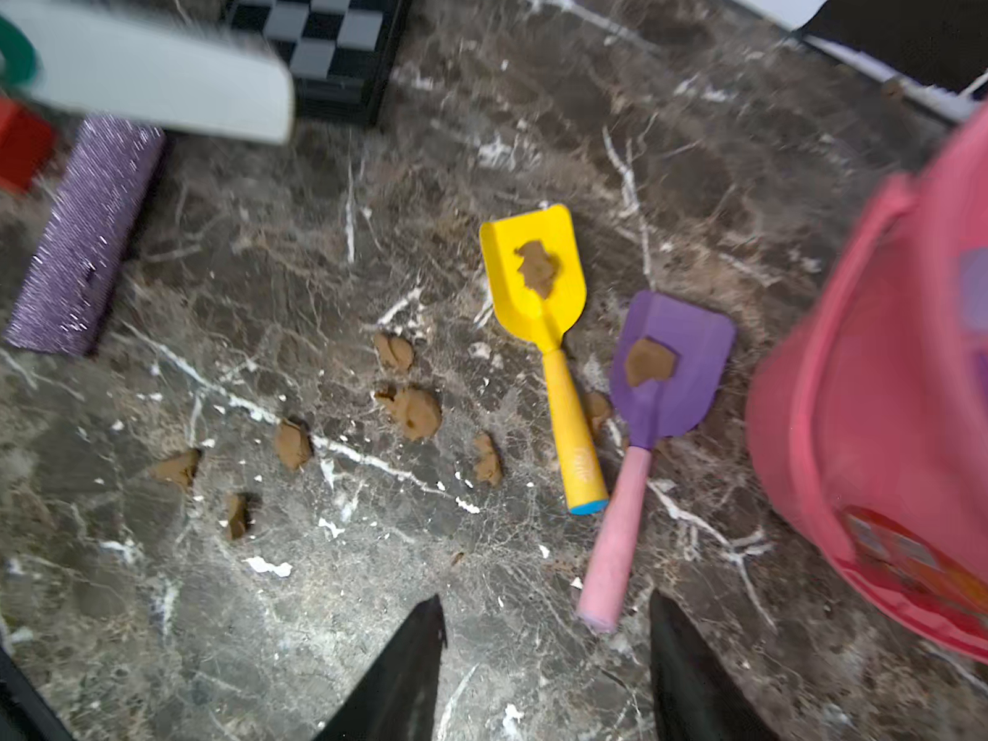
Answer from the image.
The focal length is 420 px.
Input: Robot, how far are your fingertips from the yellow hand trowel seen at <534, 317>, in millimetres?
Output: The fingertips are 225 millimetres from the yellow hand trowel seen at <534, 317>.
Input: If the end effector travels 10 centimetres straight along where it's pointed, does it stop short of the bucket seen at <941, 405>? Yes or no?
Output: No
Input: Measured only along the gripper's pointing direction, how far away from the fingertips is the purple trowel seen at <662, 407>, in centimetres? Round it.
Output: 18 centimetres or so.
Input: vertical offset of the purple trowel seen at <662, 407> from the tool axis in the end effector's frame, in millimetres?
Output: The gripper's vertical error to the purple trowel seen at <662, 407>, expressed in its own frame, is 53 millimetres down.
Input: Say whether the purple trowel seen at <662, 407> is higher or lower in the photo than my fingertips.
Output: The purple trowel seen at <662, 407> is higher in the photo.
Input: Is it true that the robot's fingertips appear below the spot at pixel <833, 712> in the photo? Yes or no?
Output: No.
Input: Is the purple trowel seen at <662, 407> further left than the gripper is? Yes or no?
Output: No
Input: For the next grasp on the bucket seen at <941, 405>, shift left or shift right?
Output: Hmm, right.
